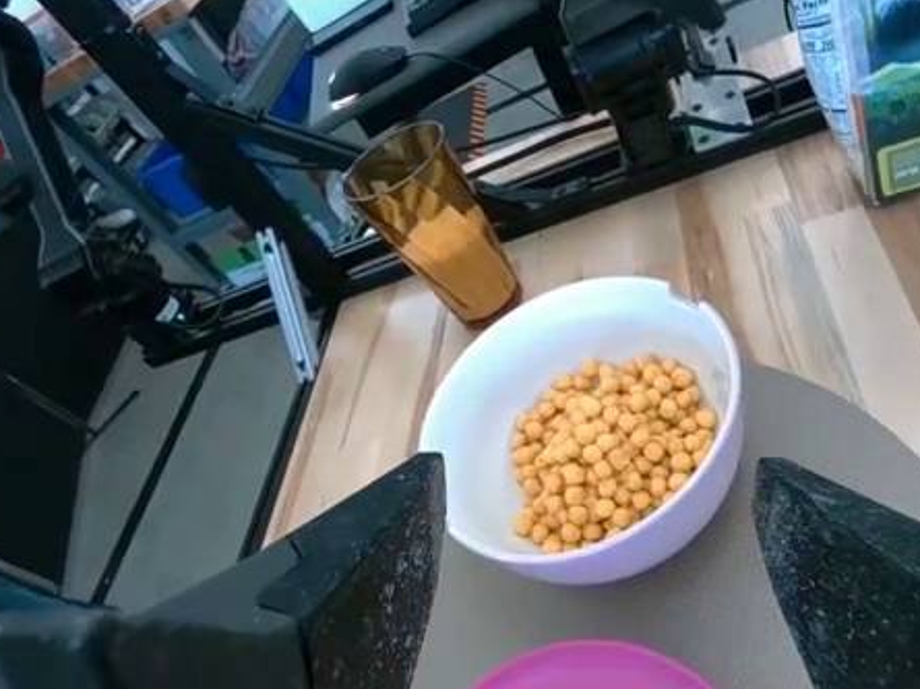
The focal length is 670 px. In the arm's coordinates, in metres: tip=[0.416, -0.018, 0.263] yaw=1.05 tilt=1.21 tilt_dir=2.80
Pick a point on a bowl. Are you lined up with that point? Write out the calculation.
Bowl: at (596, 416)
Going straight down, the gripper lands: below the image
Error right in the image ≈ -0.065 m
Error up in the image ≈ 0.208 m
Image right, in the arm's axes = (cos(yaw), sin(yaw)) = (cos(1.05), sin(1.05)) = (0.498, 0.867)
Image up, in the arm's axes = (-sin(yaw), cos(yaw)) = (-0.867, 0.498)
Move = error right · image right + error up · image up = -0.065 · (0.498, 0.867) + 0.208 · (-0.867, 0.498) = (-0.213, 0.047) m
Target = tip + move = (0.416, -0.018) + (-0.213, 0.047) = (0.203, 0.029) m
Distance to move = √((-0.213)² + 0.047²) = 0.218 m
Lined up (within 0.02 m)? 0.218 ≥ 0.02, so no
